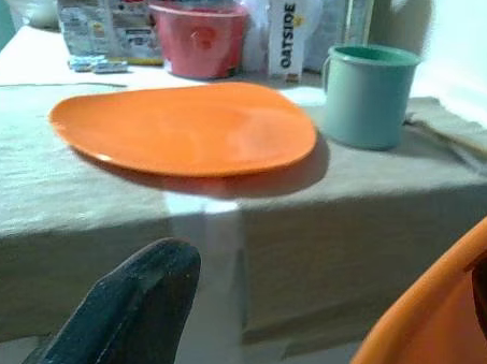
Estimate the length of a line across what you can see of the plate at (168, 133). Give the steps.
Actual size ≈ 22.2 cm
Edges: (66, 142), (312, 122)
Size in the image = √((312 − 66)² + (142 − 122)²) = 247 px
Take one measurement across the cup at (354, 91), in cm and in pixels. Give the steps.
Actual size ≈ 8.3 cm
Edges: (324, 84), (406, 105)
Size in the image = √((406 − 324)² + (105 − 84)²) = 85 px
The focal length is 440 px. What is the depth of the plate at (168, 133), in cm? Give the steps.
Distance = focal length × actual size ÷ size in the image = 440 × 22.2 ÷ 247 = 39.5 cm
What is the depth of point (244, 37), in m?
0.593
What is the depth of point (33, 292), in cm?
28.3
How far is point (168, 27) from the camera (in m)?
0.558
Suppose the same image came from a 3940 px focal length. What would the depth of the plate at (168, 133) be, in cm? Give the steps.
Distance = focal length × actual size ÷ size in the image = 3940 × 22.2 ÷ 247 = 354.1 cm
